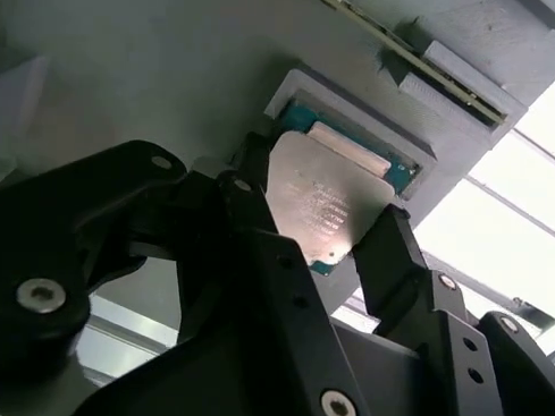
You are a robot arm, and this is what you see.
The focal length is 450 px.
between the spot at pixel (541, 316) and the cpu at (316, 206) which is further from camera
The spot at pixel (541, 316)

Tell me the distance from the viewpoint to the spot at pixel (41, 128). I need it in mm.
161 mm

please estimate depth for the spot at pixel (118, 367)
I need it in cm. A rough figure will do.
24 cm

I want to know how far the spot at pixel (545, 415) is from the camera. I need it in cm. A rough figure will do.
9 cm

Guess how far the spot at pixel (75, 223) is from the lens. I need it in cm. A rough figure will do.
8 cm

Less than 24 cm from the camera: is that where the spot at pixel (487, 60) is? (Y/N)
Y

